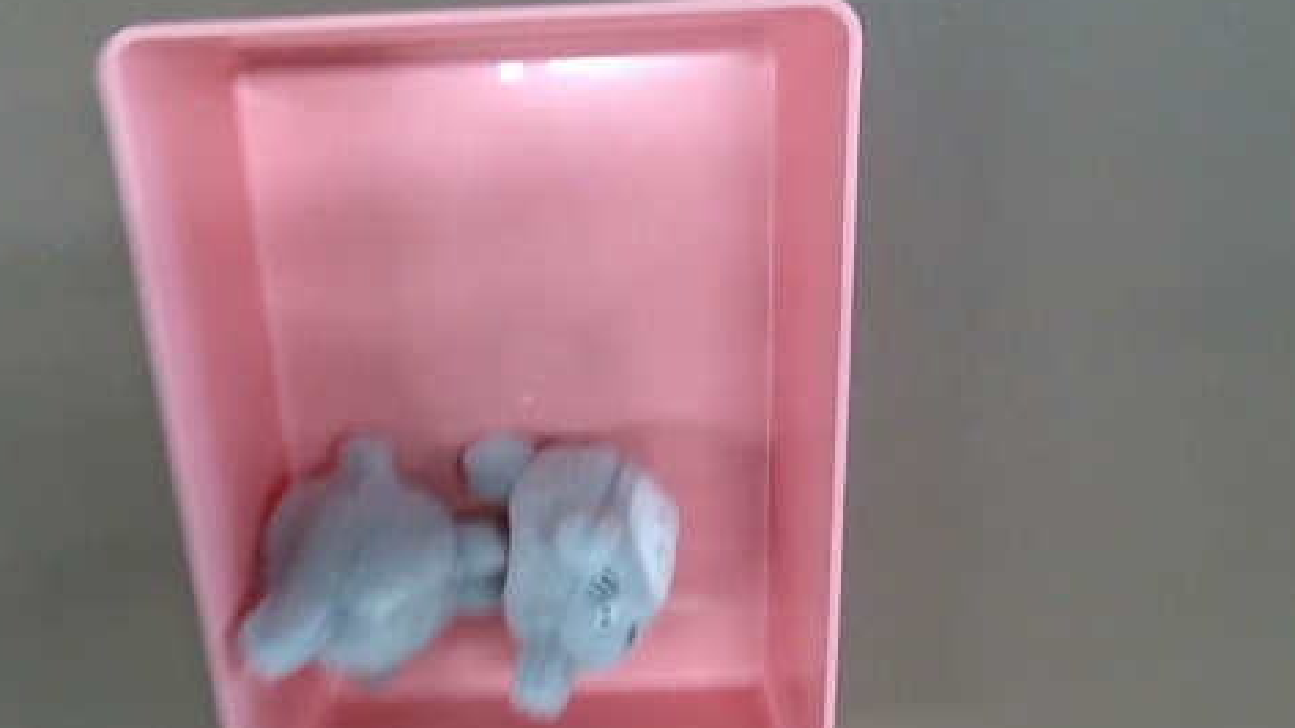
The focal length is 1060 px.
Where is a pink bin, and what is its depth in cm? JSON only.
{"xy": [480, 26], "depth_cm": 33.8}
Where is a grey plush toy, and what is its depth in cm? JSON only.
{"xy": [469, 562], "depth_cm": 45.8}
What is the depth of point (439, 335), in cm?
46.3
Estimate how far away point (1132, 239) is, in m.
0.450
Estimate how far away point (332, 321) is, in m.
0.461
